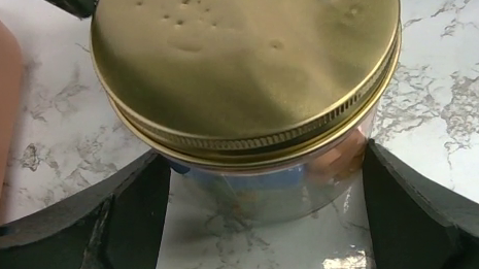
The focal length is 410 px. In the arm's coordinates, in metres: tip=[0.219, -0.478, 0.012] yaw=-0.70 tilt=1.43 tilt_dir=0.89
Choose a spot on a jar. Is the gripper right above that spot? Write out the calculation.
Jar: pixel (246, 31)
Where the gripper would land: (267, 156)
Gap right in the picture ≈ 0.004 m
Gap up in the picture ≈ 0.005 m
Picture right, in the arm's axes = (cos(yaw), sin(yaw)) = (cos(-0.70), sin(-0.70)) = (0.765, -0.644)
Picture up, in the arm's axes = (-sin(yaw), cos(yaw)) = (0.644, 0.765)
Move = gap right × picture right + gap up × picture up = 0.004 × (0.765, -0.644) + 0.005 × (0.644, 0.765) = (0.006, 0.001) m
New position = tip + move = (0.219, -0.478) + (0.006, 0.001) = (0.225, -0.477) m
Length of the move = √(0.006² + 0.001²) = 0.006 m
Lined up (within 0.02 m)? 0.006 < 0.02, so yes
